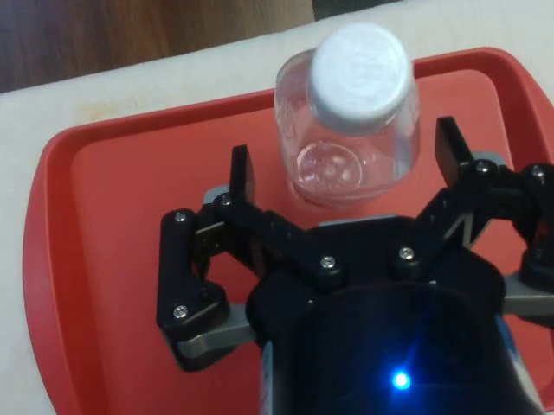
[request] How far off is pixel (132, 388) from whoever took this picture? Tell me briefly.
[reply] 38.8 centimetres from the camera.
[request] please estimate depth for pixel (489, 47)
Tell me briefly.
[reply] Close to 39.7 centimetres.
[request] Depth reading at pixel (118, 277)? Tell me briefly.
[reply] It's 39.3 centimetres away.
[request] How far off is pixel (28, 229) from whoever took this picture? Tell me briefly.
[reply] Roughly 37.4 centimetres.
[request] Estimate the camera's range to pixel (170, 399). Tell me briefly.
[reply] The depth is 38.6 centimetres.
